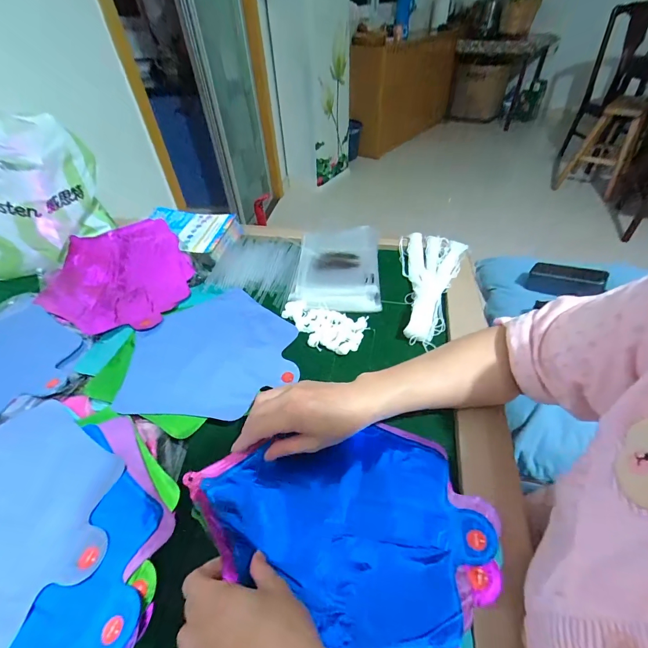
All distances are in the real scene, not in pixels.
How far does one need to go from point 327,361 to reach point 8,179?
58.4 centimetres

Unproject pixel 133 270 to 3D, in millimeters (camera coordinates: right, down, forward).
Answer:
(-341, -96, 591)

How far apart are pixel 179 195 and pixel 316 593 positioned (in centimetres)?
147.5

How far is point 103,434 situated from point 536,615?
16.89 inches

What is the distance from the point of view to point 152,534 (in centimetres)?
29.4

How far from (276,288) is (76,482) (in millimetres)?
370

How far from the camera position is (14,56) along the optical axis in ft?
3.76

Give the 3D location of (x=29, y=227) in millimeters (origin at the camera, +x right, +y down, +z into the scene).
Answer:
(-517, -169, 580)

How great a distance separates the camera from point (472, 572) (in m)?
0.28

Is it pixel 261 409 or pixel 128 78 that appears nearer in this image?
pixel 261 409

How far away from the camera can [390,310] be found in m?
0.53

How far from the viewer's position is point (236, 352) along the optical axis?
448 millimetres

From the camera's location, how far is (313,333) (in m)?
0.49

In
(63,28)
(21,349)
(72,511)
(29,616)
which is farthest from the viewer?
(63,28)

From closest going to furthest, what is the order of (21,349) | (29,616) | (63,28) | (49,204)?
(29,616) → (21,349) → (49,204) → (63,28)

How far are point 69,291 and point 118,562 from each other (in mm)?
481

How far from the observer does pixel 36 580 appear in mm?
276

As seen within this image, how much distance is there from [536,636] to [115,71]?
5.520 feet

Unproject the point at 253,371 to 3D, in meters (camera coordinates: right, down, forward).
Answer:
(-0.090, 0.061, 0.424)

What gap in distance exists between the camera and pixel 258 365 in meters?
0.43

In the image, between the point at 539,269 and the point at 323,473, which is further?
the point at 539,269

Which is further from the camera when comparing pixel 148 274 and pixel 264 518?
pixel 148 274

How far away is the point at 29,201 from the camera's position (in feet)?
1.83
